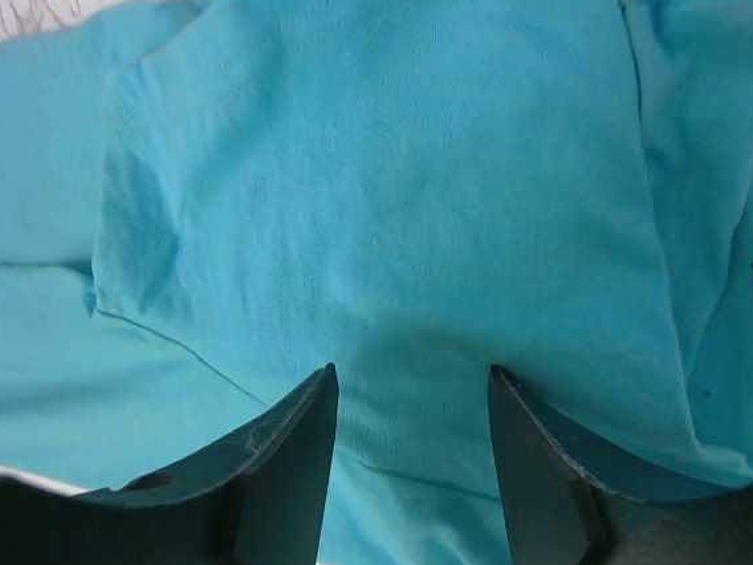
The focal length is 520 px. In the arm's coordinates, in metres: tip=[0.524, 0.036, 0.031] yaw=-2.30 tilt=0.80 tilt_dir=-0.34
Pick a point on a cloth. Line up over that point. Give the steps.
Cloth: at (412, 188)
Spot straight below the gripper: (420, 375)
Offset right in the image ≈ 0.000 m
Offset up in the image ≈ 0.054 m
Image right, in the arm's axes = (cos(yaw), sin(yaw)) = (cos(-2.30), sin(-2.30)) = (-0.666, -0.746)
Image up, in the arm's axes = (-sin(yaw), cos(yaw)) = (0.746, -0.666)
Move = offset right × image right + offset up × image up = 0.000 × (-0.666, -0.746) + 0.054 × (0.746, -0.666) = (0.040, -0.036) m
Target = tip + move = (0.524, 0.036) + (0.040, -0.036) = (0.564, 0.000) m
Distance to move = √(0.040² + (-0.036)²) = 0.054 m
Lined up before the move (within 0.02 m)? 0.054 ≥ 0.02, so no
